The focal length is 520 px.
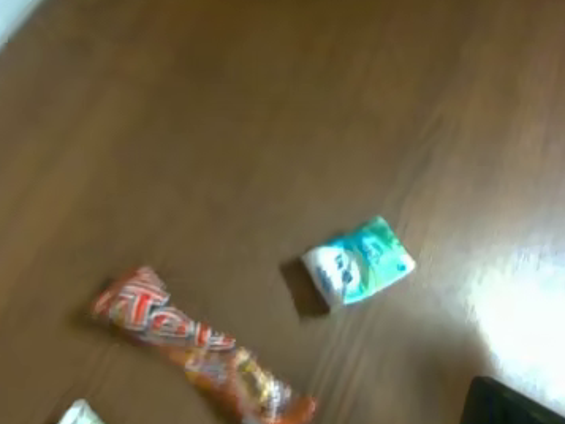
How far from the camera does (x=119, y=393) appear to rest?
377 mm

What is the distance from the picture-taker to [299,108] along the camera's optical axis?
0.536 metres

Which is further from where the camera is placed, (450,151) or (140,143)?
(450,151)

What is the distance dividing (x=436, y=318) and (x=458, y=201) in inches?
4.88

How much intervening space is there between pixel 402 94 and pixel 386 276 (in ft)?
0.736

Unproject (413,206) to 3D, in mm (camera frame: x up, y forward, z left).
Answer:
(5, 509, -122)

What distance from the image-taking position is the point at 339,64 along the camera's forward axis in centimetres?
57.3

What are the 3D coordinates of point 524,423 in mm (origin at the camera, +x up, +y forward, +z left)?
(-32, 82, -36)

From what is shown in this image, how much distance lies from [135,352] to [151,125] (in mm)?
218

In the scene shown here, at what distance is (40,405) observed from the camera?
1.182 feet

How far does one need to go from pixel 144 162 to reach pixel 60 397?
21.8 centimetres

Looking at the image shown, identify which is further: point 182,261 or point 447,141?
point 447,141

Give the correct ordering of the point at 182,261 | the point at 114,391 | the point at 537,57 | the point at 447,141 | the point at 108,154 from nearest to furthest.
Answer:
1. the point at 114,391
2. the point at 182,261
3. the point at 108,154
4. the point at 447,141
5. the point at 537,57

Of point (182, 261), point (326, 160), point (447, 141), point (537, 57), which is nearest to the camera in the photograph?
point (182, 261)

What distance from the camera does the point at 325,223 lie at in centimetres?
48.2

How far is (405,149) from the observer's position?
1.765 feet

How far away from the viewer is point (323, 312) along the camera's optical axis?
0.442m

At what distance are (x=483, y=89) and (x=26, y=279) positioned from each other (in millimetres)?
507

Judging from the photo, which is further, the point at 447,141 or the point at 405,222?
the point at 447,141

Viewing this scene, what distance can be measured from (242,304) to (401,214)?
178mm

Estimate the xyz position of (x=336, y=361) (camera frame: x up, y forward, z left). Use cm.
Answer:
(-12.2, 42.5, -4.3)

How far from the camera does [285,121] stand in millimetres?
525

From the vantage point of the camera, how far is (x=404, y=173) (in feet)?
1.720
